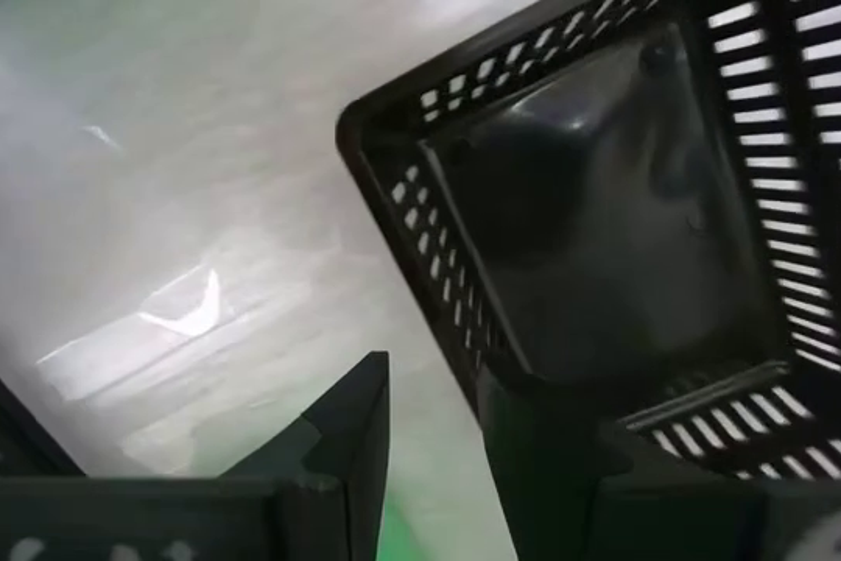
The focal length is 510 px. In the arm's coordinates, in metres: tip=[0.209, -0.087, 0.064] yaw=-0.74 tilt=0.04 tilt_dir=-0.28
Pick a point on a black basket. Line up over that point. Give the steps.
Black basket: at (753, 396)
Where the gripper would land: (426, 335)
Gap right in the picture ≈ 0.131 m
Gap up in the picture ≈ -0.048 m
Picture right, in the arm's axes = (cos(yaw), sin(yaw)) = (cos(-0.74), sin(-0.74)) = (0.738, -0.674)
Picture up, in the arm's axes = (-sin(yaw), cos(yaw)) = (0.674, 0.738)
Move = gap right × picture right + gap up × picture up = 0.131 × (0.738, -0.674) + (-0.048) × (0.674, 0.738) = (0.064, -0.124) m
Goal = tip + move = (0.209, -0.087) + (0.064, -0.124) = (0.273, -0.211) m
Length of the move = √(0.064² + (-0.124)²) = 0.140 m
Already lined up (within 0.02 m)? 0.140 ≥ 0.02, so no
